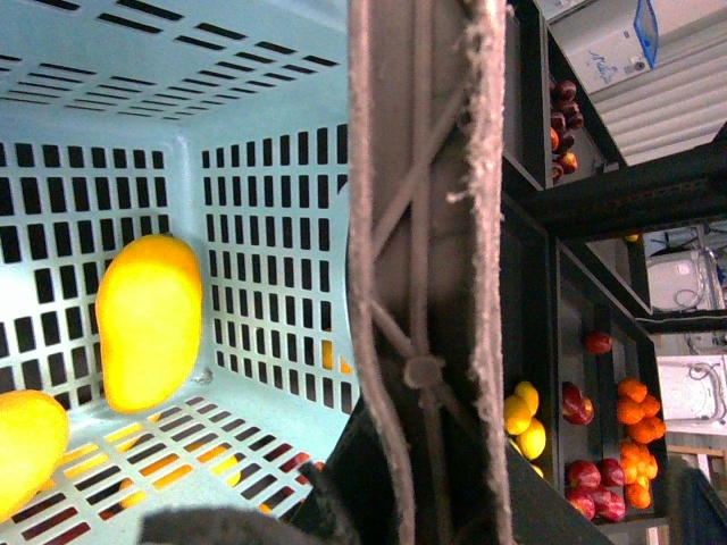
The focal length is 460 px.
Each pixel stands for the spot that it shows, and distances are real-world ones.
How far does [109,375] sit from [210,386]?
8.2 cm

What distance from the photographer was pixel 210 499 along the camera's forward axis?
258 mm

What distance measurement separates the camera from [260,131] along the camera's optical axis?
0.954 feet

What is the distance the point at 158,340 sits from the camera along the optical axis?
0.298 m

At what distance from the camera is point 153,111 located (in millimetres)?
285

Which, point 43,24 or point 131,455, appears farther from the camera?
point 131,455

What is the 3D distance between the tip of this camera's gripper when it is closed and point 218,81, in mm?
202

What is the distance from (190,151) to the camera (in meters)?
0.334

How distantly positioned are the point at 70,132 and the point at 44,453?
0.187 m

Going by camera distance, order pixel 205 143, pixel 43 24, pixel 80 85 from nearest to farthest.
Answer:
pixel 43 24, pixel 80 85, pixel 205 143

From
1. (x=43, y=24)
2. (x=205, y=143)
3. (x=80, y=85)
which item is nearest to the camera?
(x=43, y=24)

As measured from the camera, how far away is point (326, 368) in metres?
0.302

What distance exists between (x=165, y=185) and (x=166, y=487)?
20.6 centimetres

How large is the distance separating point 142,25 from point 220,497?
240mm

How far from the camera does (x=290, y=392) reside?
0.326m

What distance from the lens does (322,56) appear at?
0.207 m

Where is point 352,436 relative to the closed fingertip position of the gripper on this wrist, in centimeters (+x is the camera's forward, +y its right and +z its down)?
(-1.8, -1.1, 0.8)

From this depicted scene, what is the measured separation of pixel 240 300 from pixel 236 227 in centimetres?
5.4

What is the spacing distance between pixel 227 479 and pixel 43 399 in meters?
0.116

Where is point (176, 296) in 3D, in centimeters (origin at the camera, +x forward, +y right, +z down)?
(30.3, -12.5, 1.2)

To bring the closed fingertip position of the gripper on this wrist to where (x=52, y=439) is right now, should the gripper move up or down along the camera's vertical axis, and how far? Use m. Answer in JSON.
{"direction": "down", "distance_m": 0.067}

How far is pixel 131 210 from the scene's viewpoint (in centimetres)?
31.6

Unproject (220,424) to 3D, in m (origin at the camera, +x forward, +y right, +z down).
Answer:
(0.318, -0.100, 0.102)

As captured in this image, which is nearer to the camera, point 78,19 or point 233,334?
point 78,19

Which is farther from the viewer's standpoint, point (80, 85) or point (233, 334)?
point (233, 334)

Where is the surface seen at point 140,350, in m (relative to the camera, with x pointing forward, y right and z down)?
(0.293, -0.145, 0.046)
